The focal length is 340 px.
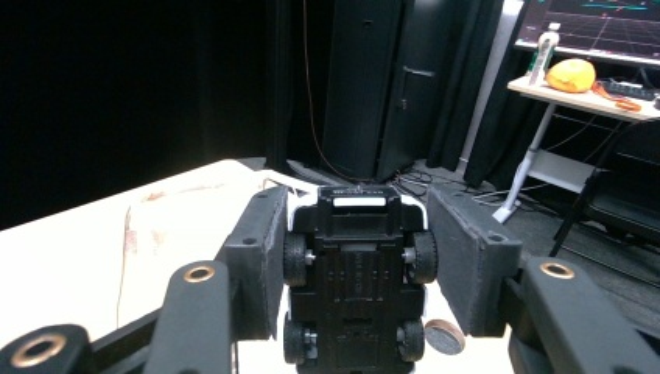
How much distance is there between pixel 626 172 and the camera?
4.176ft

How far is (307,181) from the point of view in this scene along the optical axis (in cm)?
173.1

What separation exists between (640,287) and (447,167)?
1054mm

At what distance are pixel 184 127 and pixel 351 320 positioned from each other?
144.0 centimetres

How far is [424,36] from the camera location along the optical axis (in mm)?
1517

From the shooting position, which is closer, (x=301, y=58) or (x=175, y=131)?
(x=175, y=131)

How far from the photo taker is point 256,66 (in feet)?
5.06

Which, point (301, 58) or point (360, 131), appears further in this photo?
point (360, 131)

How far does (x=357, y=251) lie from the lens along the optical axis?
0.297 feet

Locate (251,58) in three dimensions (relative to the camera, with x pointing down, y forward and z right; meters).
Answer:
(-0.572, 1.507, -0.348)

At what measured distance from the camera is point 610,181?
1315mm

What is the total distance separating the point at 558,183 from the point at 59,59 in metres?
2.00

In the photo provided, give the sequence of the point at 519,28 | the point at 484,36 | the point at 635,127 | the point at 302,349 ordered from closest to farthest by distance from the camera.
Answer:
the point at 302,349 → the point at 635,127 → the point at 519,28 → the point at 484,36

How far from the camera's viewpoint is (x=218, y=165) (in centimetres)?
69.2

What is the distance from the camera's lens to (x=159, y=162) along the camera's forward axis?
1352mm

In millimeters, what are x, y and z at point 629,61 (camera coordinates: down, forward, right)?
(-484, 1301, 1162)

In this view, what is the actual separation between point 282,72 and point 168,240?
126.4 centimetres

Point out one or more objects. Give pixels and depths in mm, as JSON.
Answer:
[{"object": "toy car", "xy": [357, 273], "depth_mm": 92}]
